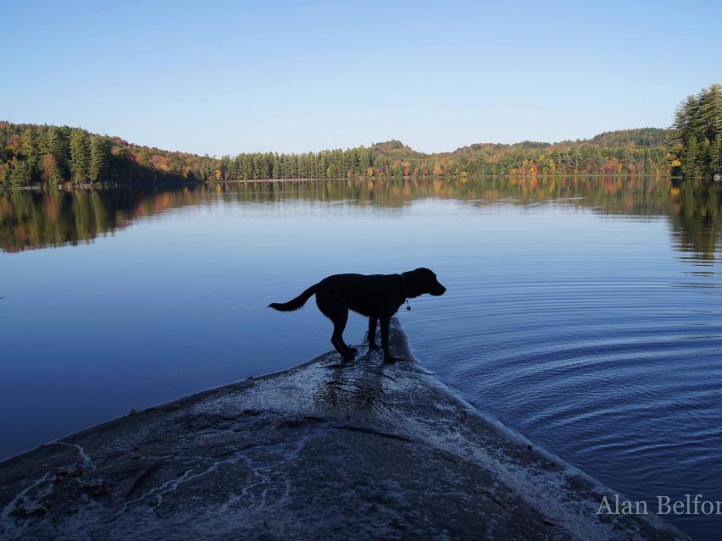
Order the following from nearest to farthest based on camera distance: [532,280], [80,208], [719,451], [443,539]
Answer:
[443,539] < [719,451] < [532,280] < [80,208]

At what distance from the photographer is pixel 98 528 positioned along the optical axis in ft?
15.0

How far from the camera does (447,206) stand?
2088 inches

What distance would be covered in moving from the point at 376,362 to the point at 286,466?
3.76 meters

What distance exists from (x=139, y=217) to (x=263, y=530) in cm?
4552

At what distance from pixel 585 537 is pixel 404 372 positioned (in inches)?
173

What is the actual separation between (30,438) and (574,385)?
7937 millimetres

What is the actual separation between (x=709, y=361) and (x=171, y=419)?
8.96m

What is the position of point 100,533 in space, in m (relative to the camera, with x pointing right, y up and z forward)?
(-2.18, -2.21, 4.51)

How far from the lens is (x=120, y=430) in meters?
6.95

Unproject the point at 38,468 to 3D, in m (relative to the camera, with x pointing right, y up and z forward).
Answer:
(-3.55, -2.18, 5.94)

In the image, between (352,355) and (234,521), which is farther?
(352,355)

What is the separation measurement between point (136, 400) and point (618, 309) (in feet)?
35.8

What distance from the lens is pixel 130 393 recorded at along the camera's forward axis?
887 centimetres

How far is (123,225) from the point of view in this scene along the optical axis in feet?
124

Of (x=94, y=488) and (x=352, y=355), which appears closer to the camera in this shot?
(x=94, y=488)

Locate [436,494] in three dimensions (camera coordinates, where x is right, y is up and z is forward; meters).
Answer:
(0.72, -2.12, 5.01)

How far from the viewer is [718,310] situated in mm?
12582

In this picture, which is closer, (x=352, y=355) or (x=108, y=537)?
(x=108, y=537)

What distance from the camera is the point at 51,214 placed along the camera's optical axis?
4759 cm

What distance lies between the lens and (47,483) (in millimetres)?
5493

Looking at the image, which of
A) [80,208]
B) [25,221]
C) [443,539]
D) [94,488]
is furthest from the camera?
[80,208]

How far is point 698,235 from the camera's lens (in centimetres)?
2585
